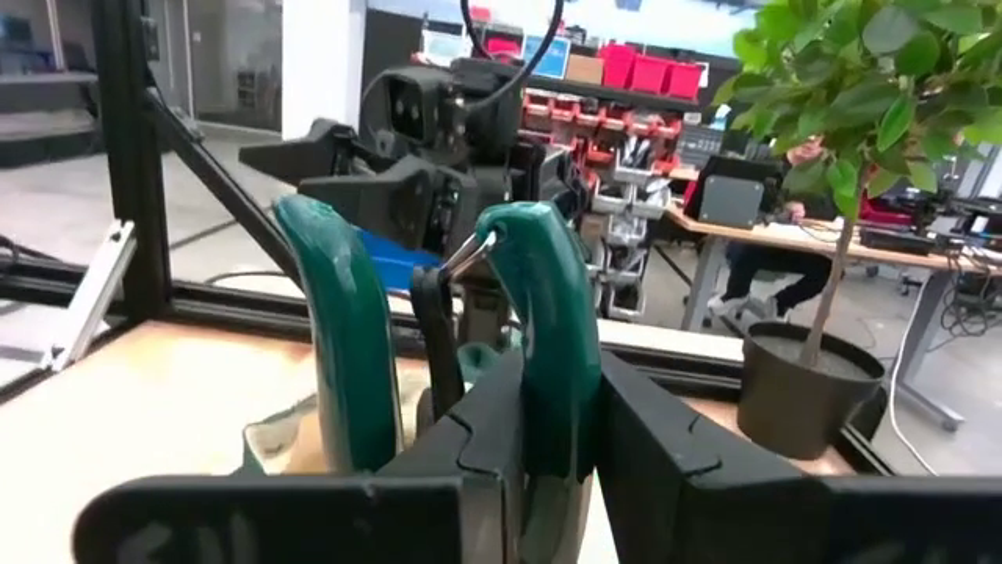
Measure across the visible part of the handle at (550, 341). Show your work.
True size ≈ 5.0 cm
Edge pixels: (521, 202), (580, 479)
Size in pixels = sqrt((580 - 521)^2 + (479 - 202)^2) = 283 px
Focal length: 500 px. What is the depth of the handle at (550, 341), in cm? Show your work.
Distance = focal length * true size / size in pixels = 500 * 5.0 / 283 = 8.8 cm
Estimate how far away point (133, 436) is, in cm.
37.6
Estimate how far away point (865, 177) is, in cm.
37.3
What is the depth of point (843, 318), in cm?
337.9
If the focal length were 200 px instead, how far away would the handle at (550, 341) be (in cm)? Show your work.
Distance = focal length * true size / size in pixels = 200 * 5.0 / 283 = 3.5 cm
